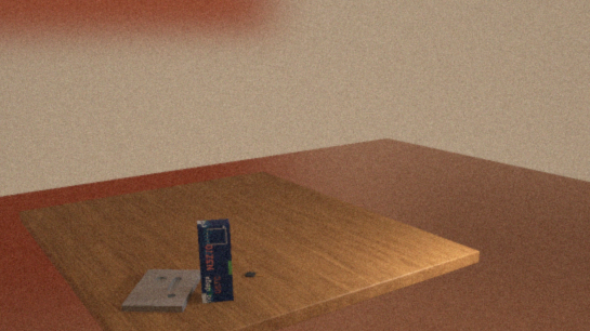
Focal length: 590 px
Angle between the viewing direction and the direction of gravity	77 deg
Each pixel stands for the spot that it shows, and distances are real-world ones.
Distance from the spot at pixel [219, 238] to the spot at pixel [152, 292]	18.0 cm
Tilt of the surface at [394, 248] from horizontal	0 deg
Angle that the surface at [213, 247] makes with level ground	90 deg
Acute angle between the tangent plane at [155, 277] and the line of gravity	87 deg
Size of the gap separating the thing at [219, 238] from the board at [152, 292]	2.0 cm
